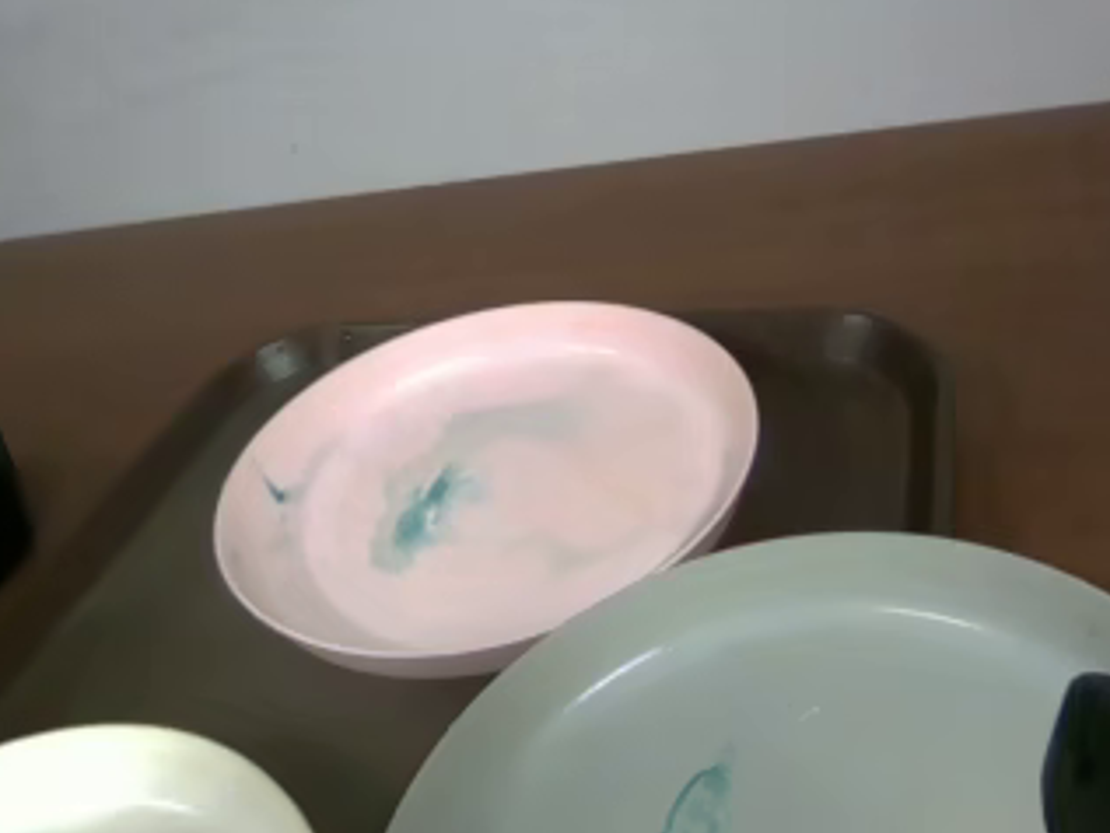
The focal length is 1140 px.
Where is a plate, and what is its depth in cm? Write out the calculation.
Pixel: (502, 467)
Edges: (253, 613), (716, 345)
Size in the image = sqrt((716 - 253)^2 + (613 - 345)^2) = 535 px
Physical size: about 18.7 cm
Distance from the camera = focal length * physical size / size in the image = 1140 * 18.7 / 535 = 39.8 cm
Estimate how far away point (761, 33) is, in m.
0.590
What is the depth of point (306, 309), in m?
0.573
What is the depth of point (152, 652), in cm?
37.2
